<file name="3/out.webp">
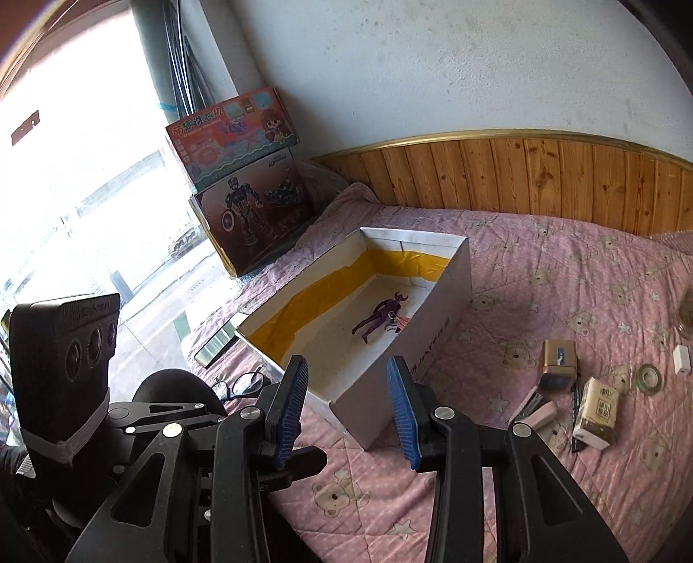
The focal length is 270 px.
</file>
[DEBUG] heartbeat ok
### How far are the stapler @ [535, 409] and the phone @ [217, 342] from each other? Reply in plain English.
~642 mm

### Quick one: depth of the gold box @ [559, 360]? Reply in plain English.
The depth is 231 mm.

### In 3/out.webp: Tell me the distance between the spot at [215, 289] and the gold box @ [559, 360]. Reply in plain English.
Straight line: 967 mm.

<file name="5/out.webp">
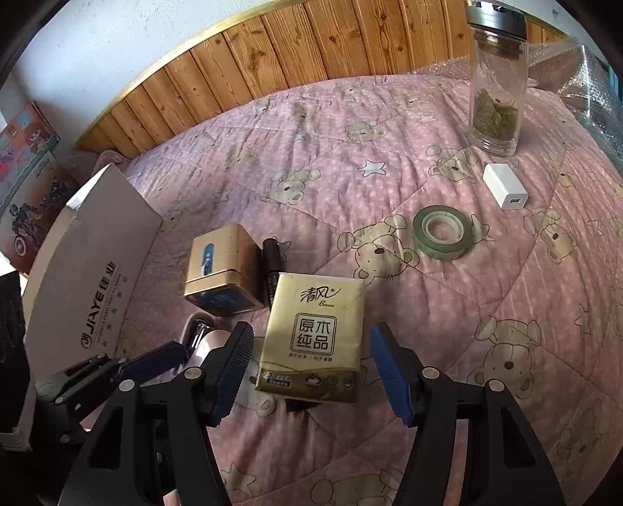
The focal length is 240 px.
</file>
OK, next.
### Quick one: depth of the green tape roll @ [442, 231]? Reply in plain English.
Estimated at 165 mm.

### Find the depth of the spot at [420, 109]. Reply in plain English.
Estimated at 270 mm.

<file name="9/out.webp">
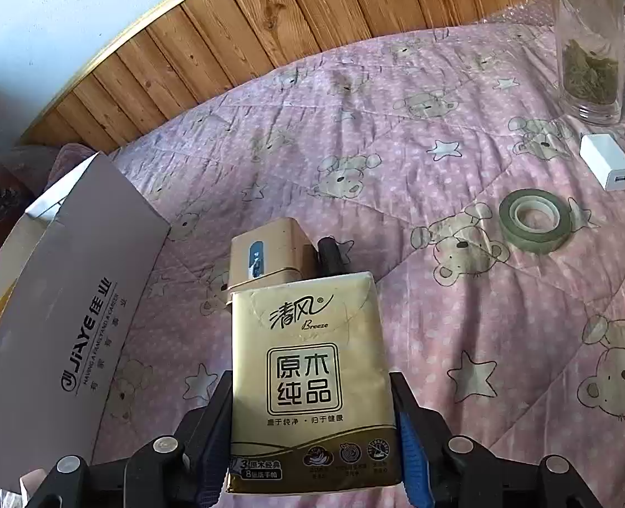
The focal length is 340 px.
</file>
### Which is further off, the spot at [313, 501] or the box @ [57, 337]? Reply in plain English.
I think the box @ [57, 337].

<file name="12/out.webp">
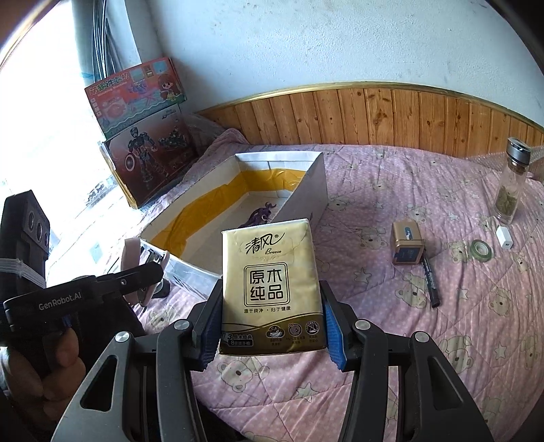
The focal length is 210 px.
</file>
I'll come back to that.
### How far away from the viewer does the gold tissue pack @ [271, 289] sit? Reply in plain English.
The camera is 101 mm from the gold tissue pack @ [271, 289].

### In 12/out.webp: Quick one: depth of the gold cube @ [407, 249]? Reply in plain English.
It's about 261 mm away.

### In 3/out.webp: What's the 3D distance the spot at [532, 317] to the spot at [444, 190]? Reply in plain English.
Just about 510 mm.

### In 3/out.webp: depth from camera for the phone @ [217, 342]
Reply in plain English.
The depth is 588 mm.

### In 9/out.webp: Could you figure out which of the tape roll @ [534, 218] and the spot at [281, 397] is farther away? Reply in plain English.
That's the tape roll @ [534, 218].

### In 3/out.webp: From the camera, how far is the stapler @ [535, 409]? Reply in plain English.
225 mm, roughly.

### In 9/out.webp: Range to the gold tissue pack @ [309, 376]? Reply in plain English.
The gold tissue pack @ [309, 376] sits about 100 mm away.

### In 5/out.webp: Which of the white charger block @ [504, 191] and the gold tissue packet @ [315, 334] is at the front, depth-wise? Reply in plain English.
the gold tissue packet

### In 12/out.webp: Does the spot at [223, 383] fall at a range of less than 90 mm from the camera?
No.

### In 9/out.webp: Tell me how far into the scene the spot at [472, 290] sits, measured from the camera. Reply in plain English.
Estimated at 178 mm.

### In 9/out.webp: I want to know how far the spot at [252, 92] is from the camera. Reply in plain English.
About 521 mm from the camera.

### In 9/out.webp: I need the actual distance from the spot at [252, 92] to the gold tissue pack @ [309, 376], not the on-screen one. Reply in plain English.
The distance is about 532 mm.

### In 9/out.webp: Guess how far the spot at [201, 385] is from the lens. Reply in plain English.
It's about 212 mm away.

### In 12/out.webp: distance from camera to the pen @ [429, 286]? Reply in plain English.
It's 232 mm away.

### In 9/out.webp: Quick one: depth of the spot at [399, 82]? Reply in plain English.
About 360 mm from the camera.

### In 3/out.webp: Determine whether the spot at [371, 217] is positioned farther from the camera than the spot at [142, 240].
No.

